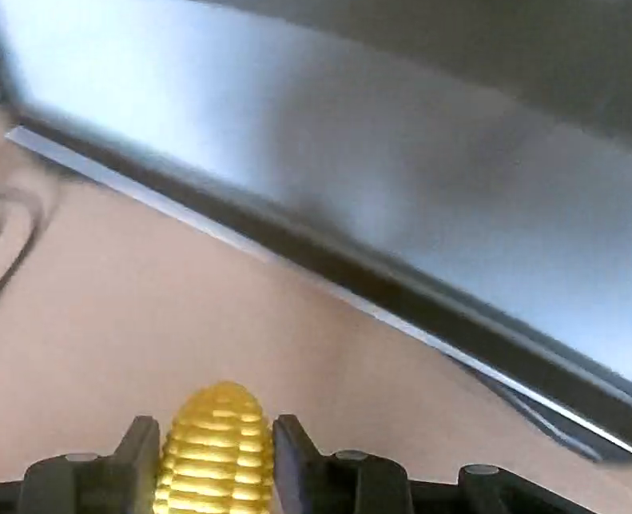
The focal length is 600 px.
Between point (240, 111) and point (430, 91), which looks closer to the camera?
point (430, 91)

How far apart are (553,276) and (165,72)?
0.15 m

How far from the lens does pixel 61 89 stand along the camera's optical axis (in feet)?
0.85

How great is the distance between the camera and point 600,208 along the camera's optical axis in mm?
147

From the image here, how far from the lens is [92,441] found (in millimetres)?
205

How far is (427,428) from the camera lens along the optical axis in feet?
0.70

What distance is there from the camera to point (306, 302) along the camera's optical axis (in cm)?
24.8

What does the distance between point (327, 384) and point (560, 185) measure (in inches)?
4.58

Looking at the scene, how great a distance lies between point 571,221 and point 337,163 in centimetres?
7.9

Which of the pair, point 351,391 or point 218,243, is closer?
point 351,391

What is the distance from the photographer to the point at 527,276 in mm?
178

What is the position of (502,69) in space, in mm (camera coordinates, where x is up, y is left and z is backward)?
(46, -48, -140)

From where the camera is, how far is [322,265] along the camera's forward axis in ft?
0.74

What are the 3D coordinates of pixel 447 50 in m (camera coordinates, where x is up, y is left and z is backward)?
(0.053, -0.035, -0.146)

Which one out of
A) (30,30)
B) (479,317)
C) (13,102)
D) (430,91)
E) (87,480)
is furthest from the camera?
(13,102)

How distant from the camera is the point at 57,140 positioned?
0.28m

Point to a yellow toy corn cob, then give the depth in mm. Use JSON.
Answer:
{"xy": [214, 490], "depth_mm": 123}

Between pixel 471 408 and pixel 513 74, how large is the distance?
12.8 centimetres
